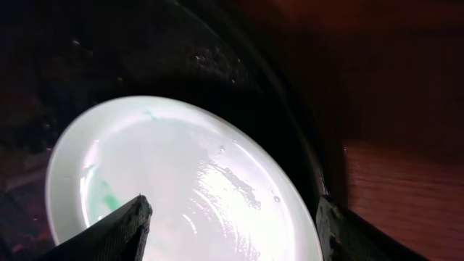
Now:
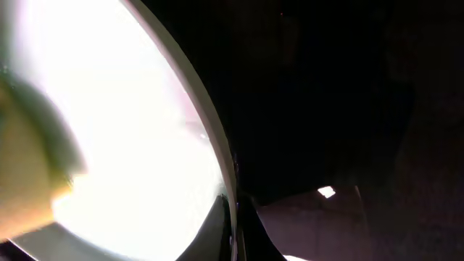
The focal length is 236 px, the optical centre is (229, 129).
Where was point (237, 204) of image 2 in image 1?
on the gripper
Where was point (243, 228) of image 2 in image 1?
on the gripper
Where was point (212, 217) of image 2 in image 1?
on the gripper
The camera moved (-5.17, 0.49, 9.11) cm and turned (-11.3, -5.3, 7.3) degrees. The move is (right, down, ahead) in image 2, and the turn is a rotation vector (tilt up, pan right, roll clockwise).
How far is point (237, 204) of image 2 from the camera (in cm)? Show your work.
Match in image 1: it moves with the camera, so can't triangulate
Depth ≈ 8.6 cm
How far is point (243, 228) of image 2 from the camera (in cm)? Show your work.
Match in image 1: it moves with the camera, so can't triangulate
Depth ≈ 6.8 cm
